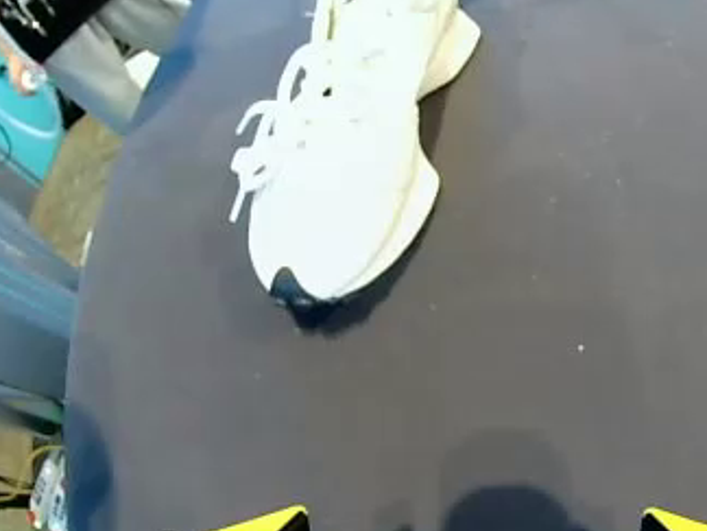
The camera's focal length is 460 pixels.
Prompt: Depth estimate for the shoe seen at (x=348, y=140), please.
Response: Estimated at 0.251 metres.

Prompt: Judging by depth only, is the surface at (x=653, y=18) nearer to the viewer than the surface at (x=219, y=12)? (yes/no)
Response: yes

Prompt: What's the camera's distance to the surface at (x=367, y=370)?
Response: About 0.257 metres.

